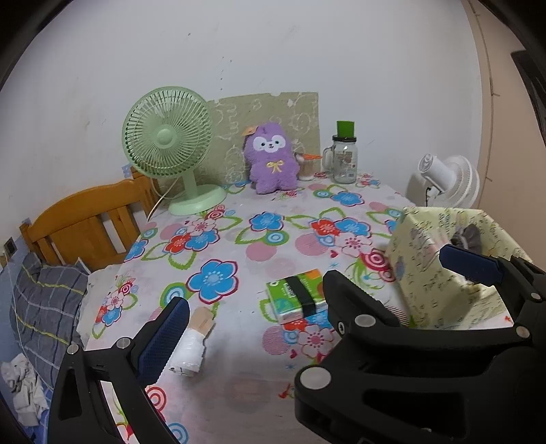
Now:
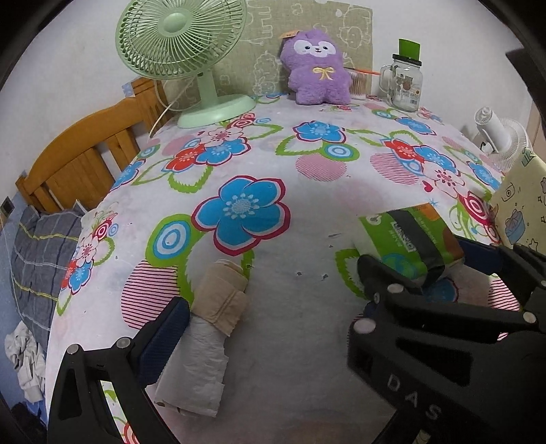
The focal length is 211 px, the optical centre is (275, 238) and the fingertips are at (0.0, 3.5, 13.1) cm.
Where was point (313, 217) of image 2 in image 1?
[250, 283]
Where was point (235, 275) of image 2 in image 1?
[208, 312]
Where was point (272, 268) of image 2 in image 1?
[227, 309]
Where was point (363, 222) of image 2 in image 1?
[267, 285]
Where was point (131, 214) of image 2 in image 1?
[145, 280]
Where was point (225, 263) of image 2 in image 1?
[203, 306]
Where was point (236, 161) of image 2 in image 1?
[211, 248]
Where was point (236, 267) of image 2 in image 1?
[209, 309]
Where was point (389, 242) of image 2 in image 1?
[279, 294]
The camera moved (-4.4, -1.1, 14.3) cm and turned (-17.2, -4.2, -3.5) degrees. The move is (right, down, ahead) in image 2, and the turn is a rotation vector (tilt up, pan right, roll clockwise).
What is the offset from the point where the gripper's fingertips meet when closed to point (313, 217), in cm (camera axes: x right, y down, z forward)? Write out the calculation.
Same point in image 1: (250, 283)
Lens distortion: small
With the camera's turn undone = (250, 283) rotated by (17.2, 4.2, 3.5) degrees = (265, 218)
Shift in x = 265 - 313 = -48 px
Pixels from centre = 265 - 275 = -10 px
Depth = (focal length × move right - pixels from centre × move ahead) / shift = (211 × (-4.4) - (-10) × 14.3) / (-48) = (-928.4 - (-143)) / (-48) = -785.4 / (-48) = 16.4 cm
Right of the camera = (x - centre x) × depth / focal length = (313 - 275) × 16.4 / 211 = 3.0 cm
Down from the camera = (y - centre y) × depth / focal length = (217 - 238) × 16.4 / 211 = -1.6 cm
Offset = (right, down, depth) - fingertips = (3.0, -1.6, 16.4) - (0.0, 3.5, 13.1) = (3.0, -5.1, 3.3) cm
Between the fingers? no
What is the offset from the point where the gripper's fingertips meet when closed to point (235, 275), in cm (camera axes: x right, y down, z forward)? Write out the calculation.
Same point in image 1: (208, 312)
Lens distortion: too large to triangulate
Depth by eye ≈ 12.4 cm
Right of the camera = (x - centre x) × depth / focal length = (235 - 275) × 12.4 / 211 = -2.4 cm
Down from the camera = (y - centre y) × depth / focal length = (275 - 238) × 12.4 / 211 = 2.2 cm
Offset = (right, down, depth) - fingertips = (-2.4, 2.2, 12.4) - (0.0, 3.5, 13.1) = (-2.4, -1.3, -0.7) cm
Between the fingers? maybe
